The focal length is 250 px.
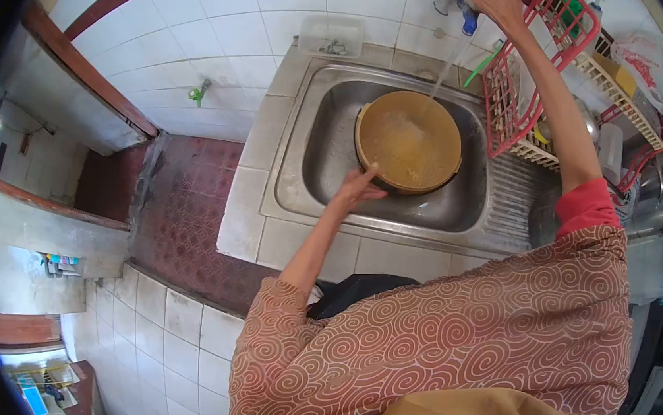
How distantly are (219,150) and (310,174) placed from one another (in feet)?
4.200

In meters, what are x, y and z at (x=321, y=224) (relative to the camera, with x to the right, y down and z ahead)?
(-0.018, 0.028, 0.411)

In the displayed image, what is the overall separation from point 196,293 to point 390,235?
1443 mm

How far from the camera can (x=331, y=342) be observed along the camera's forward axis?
0.788 feet

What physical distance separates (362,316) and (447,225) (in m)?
0.405

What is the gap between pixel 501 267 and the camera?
0.736 ft

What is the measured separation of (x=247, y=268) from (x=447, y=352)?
133.7 centimetres

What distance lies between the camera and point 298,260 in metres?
0.375

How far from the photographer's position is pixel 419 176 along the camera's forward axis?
1.977ft

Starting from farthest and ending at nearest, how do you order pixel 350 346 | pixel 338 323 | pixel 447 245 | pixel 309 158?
pixel 309 158 → pixel 447 245 → pixel 338 323 → pixel 350 346

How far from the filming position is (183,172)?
1.560m

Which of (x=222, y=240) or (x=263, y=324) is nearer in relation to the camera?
(x=263, y=324)

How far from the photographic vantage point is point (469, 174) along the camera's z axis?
59.0 cm

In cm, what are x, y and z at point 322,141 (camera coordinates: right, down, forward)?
(-2.5, -17.1, 62.3)

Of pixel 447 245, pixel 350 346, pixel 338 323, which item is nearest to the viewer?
pixel 350 346

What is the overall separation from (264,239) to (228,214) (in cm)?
10.2

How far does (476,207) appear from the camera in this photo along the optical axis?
0.535m

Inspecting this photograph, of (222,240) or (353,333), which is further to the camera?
(222,240)

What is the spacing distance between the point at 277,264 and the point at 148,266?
1.566 meters

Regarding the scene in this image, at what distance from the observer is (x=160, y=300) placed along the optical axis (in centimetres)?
124.4

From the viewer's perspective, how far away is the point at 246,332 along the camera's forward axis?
27.6cm

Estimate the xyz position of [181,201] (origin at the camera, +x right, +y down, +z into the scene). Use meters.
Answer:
(-1.066, -0.044, 1.496)
